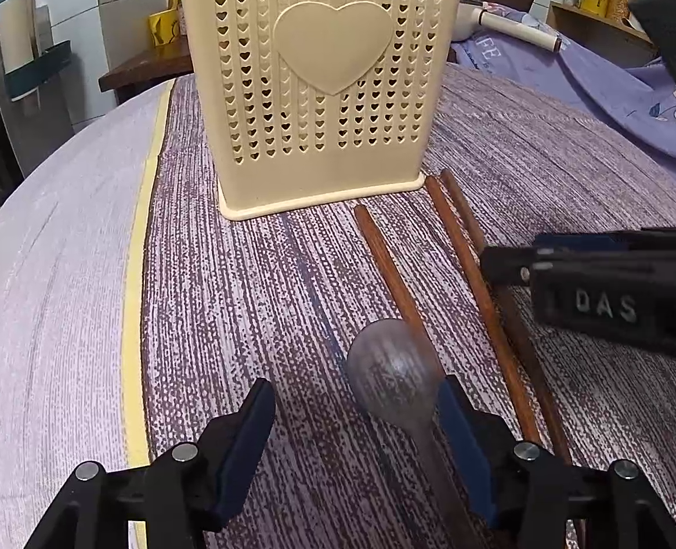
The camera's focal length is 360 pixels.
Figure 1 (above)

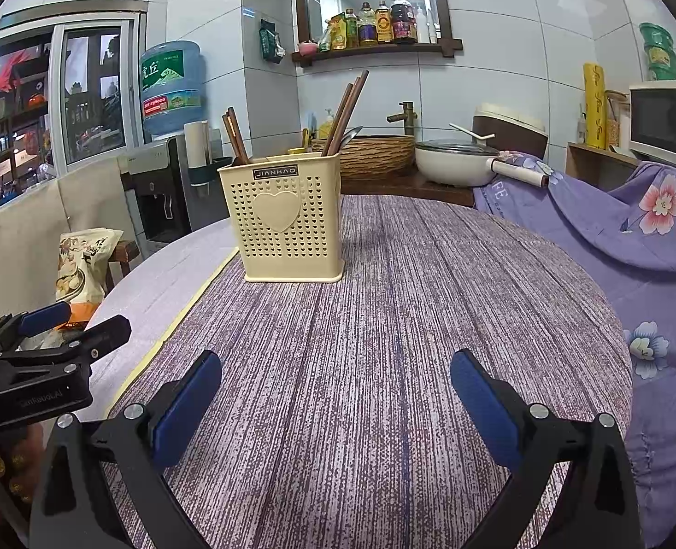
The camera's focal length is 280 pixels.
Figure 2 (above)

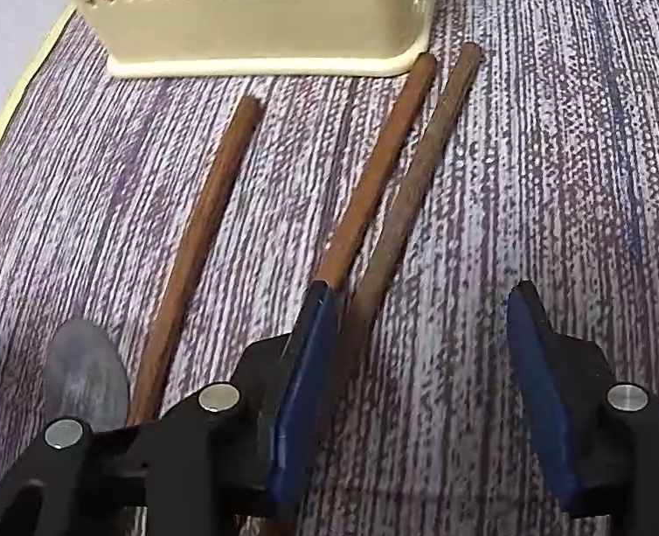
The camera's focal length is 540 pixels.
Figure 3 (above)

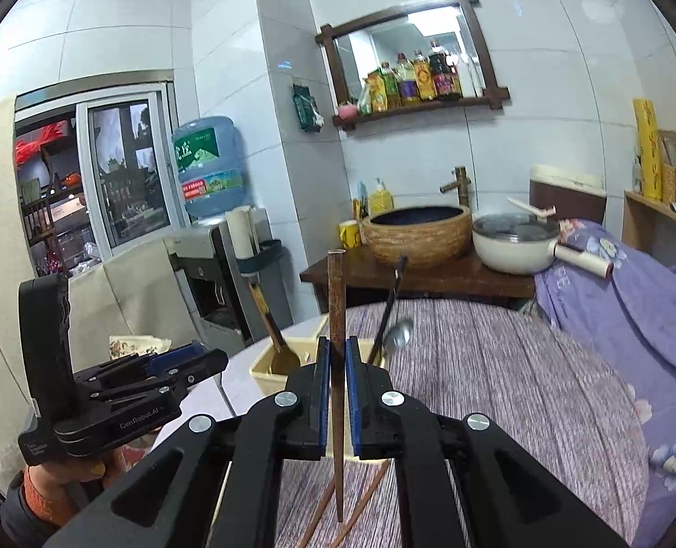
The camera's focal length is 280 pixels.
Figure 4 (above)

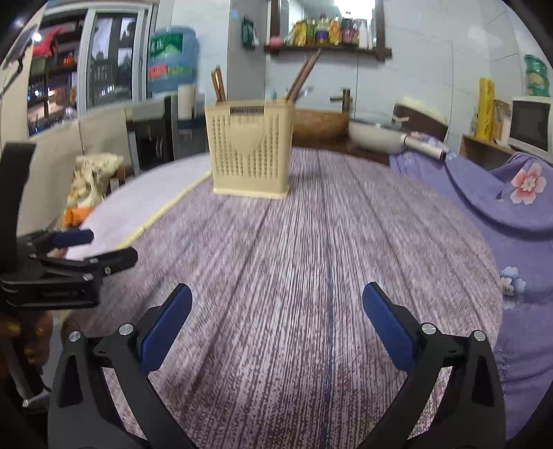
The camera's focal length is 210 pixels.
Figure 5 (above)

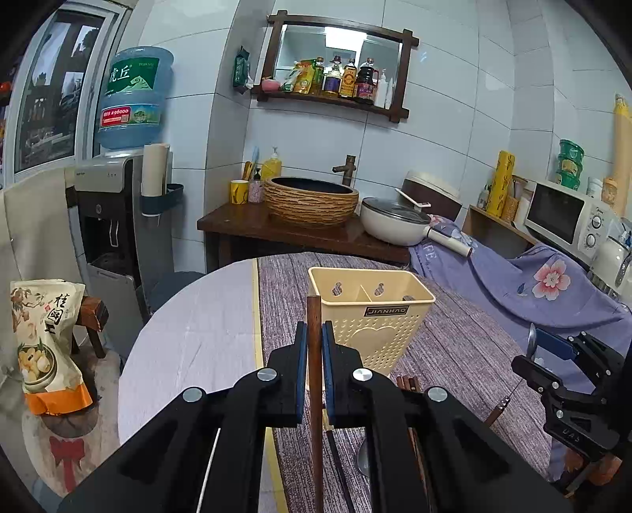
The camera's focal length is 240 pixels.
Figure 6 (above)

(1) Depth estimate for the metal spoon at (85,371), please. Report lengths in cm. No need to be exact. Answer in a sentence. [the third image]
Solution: That's 15 cm.
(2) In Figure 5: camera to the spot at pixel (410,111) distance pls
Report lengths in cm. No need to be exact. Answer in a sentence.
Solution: It's about 73 cm away.
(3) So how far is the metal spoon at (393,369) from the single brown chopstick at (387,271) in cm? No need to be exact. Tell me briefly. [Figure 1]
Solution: 6 cm or so.
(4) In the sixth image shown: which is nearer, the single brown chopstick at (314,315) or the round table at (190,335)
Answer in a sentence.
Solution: That's the single brown chopstick.
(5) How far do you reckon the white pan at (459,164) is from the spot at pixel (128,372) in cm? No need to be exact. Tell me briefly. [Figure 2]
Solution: roughly 85 cm
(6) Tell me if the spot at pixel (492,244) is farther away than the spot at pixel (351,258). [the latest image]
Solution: Yes.
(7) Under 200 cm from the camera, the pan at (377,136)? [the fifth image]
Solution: Yes.
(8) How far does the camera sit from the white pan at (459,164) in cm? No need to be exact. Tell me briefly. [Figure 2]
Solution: Looks like 71 cm.
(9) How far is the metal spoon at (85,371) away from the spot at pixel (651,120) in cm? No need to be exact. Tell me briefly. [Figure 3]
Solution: Roughly 19 cm in a straight line.
